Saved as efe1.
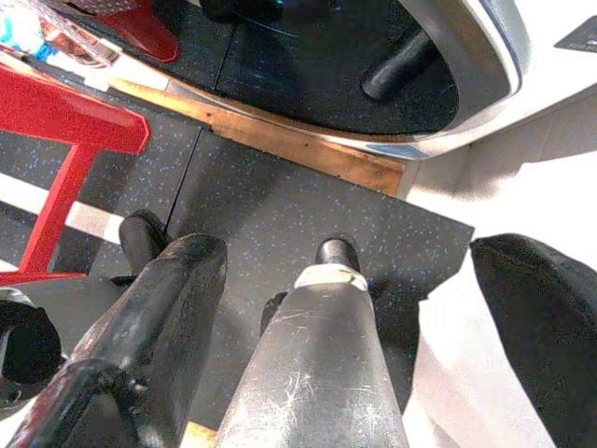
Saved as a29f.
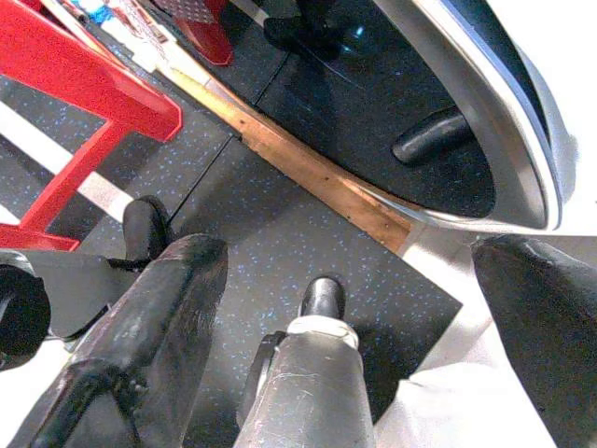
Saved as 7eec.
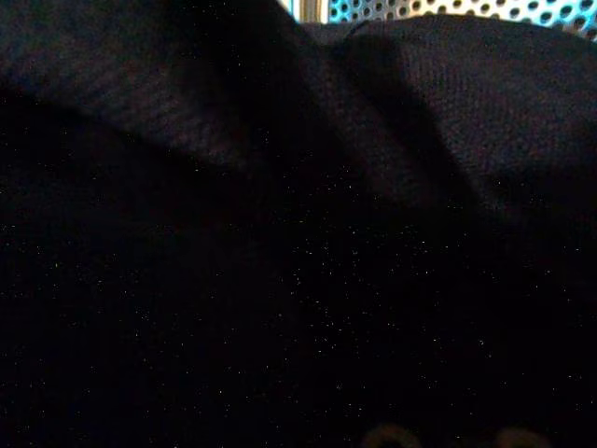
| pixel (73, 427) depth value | 0.054 metres |
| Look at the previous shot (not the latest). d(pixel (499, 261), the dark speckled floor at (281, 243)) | 0.551 metres |
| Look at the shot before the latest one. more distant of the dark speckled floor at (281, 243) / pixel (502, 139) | the dark speckled floor at (281, 243) |
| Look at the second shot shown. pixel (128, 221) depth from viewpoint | 0.620 metres |
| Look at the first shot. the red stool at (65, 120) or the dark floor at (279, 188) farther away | the dark floor |
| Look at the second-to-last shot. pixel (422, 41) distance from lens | 0.145 metres |
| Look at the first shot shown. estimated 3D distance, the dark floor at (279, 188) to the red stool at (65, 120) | 0.308 metres |
